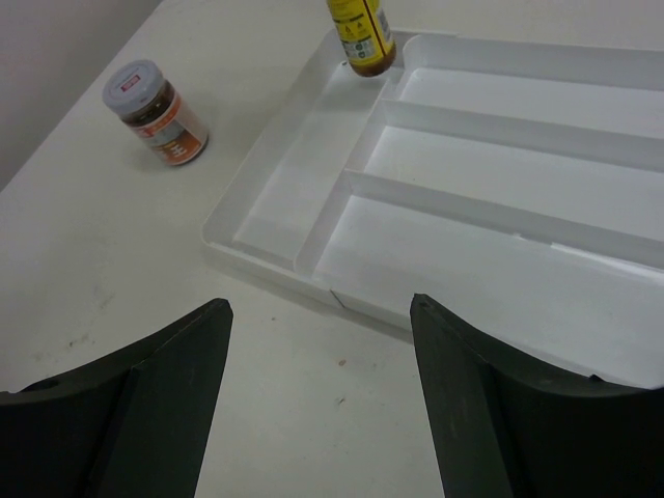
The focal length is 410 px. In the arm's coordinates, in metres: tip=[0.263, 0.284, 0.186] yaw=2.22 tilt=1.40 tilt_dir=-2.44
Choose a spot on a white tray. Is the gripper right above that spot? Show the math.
White tray: pixel (519, 218)
Going straight down, the gripper lands at: (395, 392)
Offset right in the picture ≈ 0.104 m
Offset up in the picture ≈ 0.113 m
Picture right, in the arm's axes = (cos(yaw), sin(yaw)) = (cos(2.22), sin(2.22)) = (-0.605, 0.797)
Picture up, in the arm's axes = (-sin(yaw), cos(yaw)) = (-0.797, -0.605)
Move = offset right × picture right + offset up × picture up = 0.104 × (-0.605, 0.797) + 0.113 × (-0.797, -0.605) = (-0.153, 0.015) m
Target = tip + move = (0.263, 0.284) + (-0.153, 0.015) = (0.110, 0.299) m
Distance to move = √((-0.153)² + 0.015²) = 0.154 m
Lined up (within 0.02 m)? 0.154 ≥ 0.02, so no
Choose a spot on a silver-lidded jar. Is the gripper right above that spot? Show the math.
Silver-lidded jar: pixel (156, 109)
Going straight down, the gripper lands at: (395, 392)
Offset right in the picture ≈ -0.197 m
Offset up in the picture ≈ 0.260 m
Picture right, in the arm's axes = (cos(yaw), sin(yaw)) = (cos(2.22), sin(2.22)) = (-0.605, 0.797)
Picture up, in the arm's axes = (-sin(yaw), cos(yaw)) = (-0.797, -0.605)
Move = offset right × picture right + offset up × picture up = -0.197 × (-0.605, 0.797) + 0.260 × (-0.797, -0.605) = (-0.088, -0.314) m
Target = tip + move = (0.263, 0.284) + (-0.088, -0.314) = (0.175, -0.030) m
Distance to move = √((-0.088)² + (-0.314)²) = 0.326 m
Lined up (within 0.02 m)? 0.326 ≥ 0.02, so no
